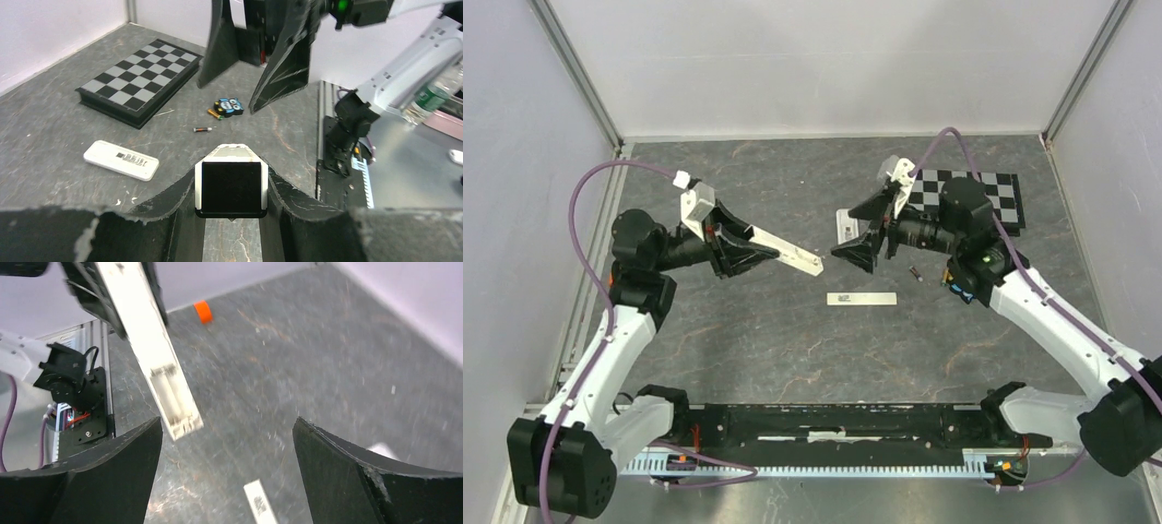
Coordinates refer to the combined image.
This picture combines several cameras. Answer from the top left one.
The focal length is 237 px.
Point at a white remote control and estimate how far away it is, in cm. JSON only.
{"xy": [121, 160], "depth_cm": 43.2}
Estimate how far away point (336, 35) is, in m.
0.73
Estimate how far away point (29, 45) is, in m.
0.55
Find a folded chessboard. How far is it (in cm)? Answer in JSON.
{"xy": [139, 84], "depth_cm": 56.0}
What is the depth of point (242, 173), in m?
0.09
